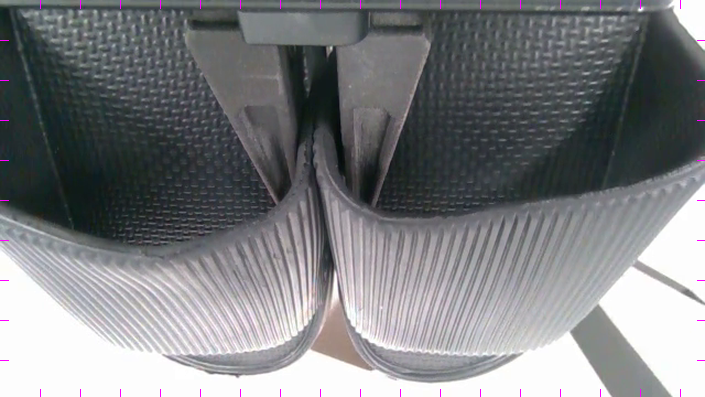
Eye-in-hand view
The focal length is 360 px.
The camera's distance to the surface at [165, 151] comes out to 0.118 metres.
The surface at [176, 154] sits 0.119 metres from the camera.
